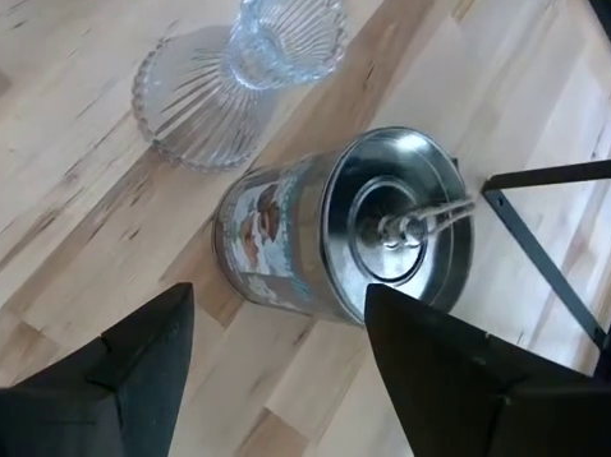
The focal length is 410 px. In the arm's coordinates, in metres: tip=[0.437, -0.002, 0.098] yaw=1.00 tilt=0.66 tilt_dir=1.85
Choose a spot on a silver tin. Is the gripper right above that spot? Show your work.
Silver tin: at (301, 261)
Where the gripper would land: (170, 288)
Error right in the image ~ 0.023 m
Error up in the image ~ 0.011 m
Image right, in the arm's axes = (cos(yaw), sin(yaw)) = (cos(1.00), sin(1.00)) = (0.540, 0.841)
Image up, in the arm's axes = (-sin(yaw), cos(yaw)) = (-0.841, 0.540)
Move = error right * image right + error up * image up = 0.023 * (0.540, 0.841) + 0.011 * (-0.841, 0.540) = (0.003, 0.025) m
New position = tip + move = (0.437, -0.002) + (0.003, 0.025) = (0.440, 0.023) m
Distance to move = sqrt(0.003**2 + 0.025**2) = 0.025 m
Lined up (within 0.02 m)? 0.025 >= 0.02, so no
